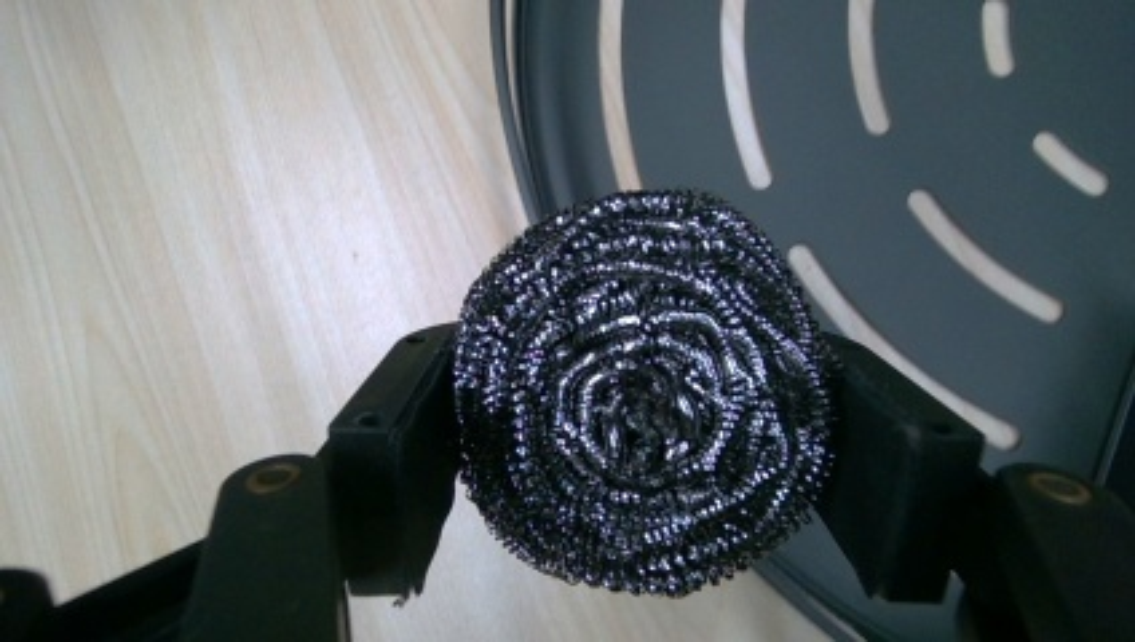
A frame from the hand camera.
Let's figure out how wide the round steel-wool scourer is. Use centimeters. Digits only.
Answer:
4.7
